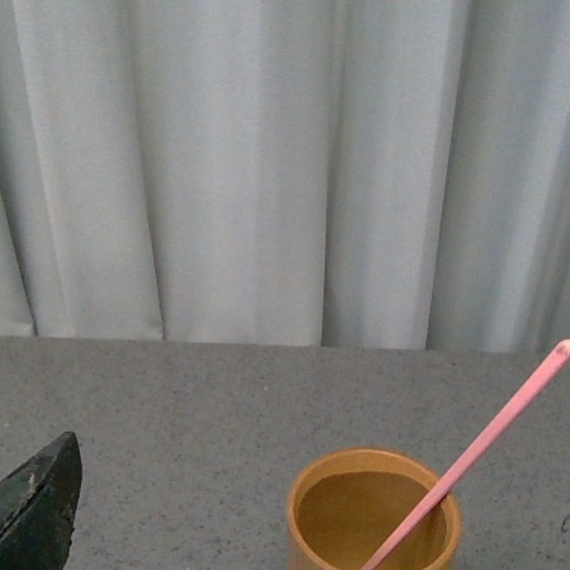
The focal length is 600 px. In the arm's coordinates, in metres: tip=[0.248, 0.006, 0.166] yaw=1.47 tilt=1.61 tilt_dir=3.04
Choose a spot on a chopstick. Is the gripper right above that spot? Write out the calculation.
Chopstick: at (486, 435)
Spot straight below the gripper: below the picture
Offset right in the picture ≈ 0.089 m
Offset up in the picture ≈ 0.137 m
Picture right, in the arm's axes = (cos(yaw), sin(yaw)) = (cos(1.47), sin(1.47)) = (0.101, 0.995)
Picture up, in the arm's axes = (-sin(yaw), cos(yaw)) = (-0.995, 0.101)
Move = offset right · picture right + offset up · picture up = 0.089 · (0.101, 0.995) + 0.137 · (-0.995, 0.101) = (-0.127, 0.102) m
Target = tip + move = (0.248, 0.006) + (-0.127, 0.102) = (0.121, 0.108) m
Distance to move = √((-0.127)² + 0.102²) = 0.163 m
Lined up (within 0.02 m)? 0.163 ≥ 0.02, so no
